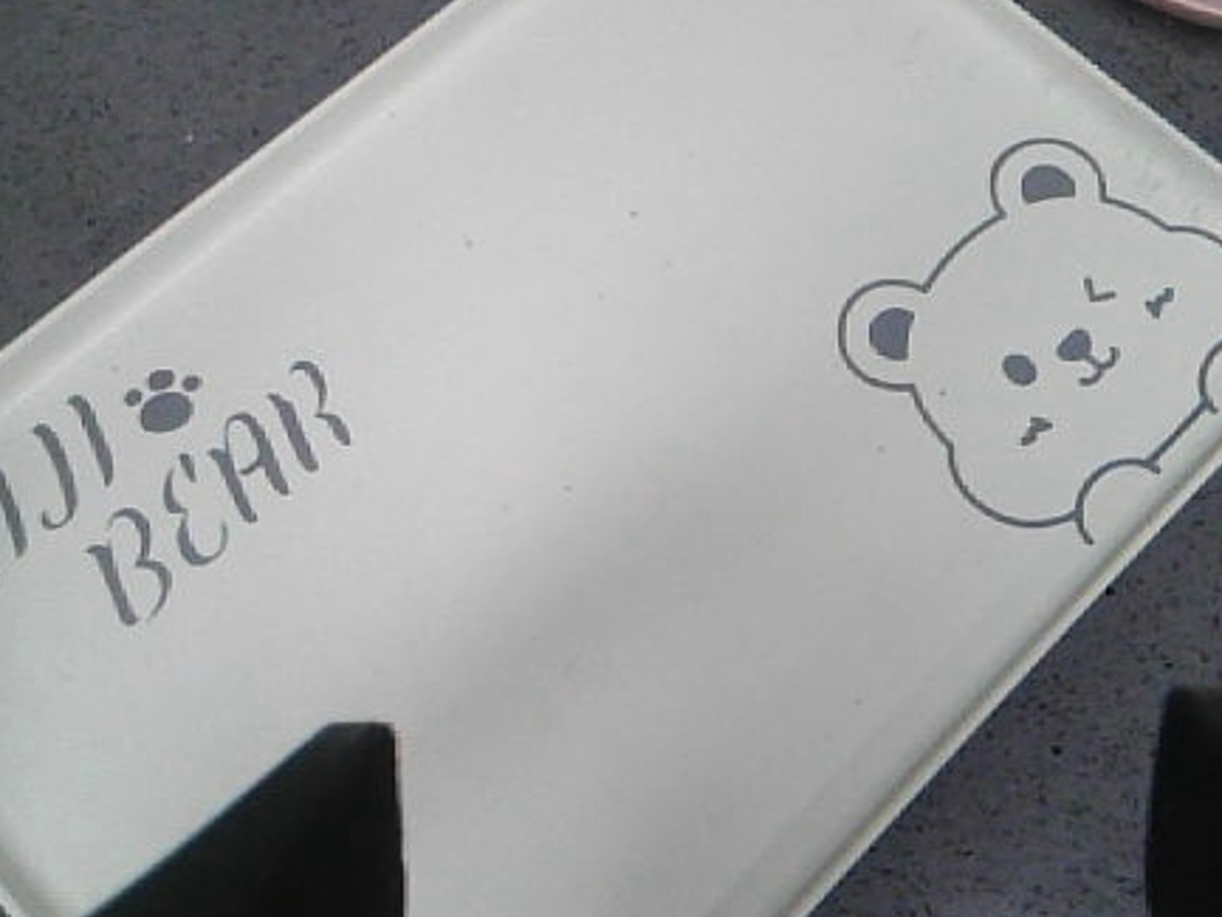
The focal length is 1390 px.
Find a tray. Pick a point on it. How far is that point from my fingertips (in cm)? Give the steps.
Where the fingertips would meet: pixel (771, 795), depth ≈ 12.0 cm
Tray: pixel (647, 407), depth ≈ 40.5 cm
Ahead = object depth − fingertip depth = 40.5 − 12.0 = 28.5 cm
Right of the fingertips ≈ -3.5 cm
Down from the fingertips ≈ -4.1 cm
Distance = √(ahead² + right² + down²) = √(28.5² + (-3.5)² + (-4.1)²) = 29.0 cm
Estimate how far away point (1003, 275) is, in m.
0.421
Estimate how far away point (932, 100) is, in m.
0.440
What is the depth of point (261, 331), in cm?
41.1
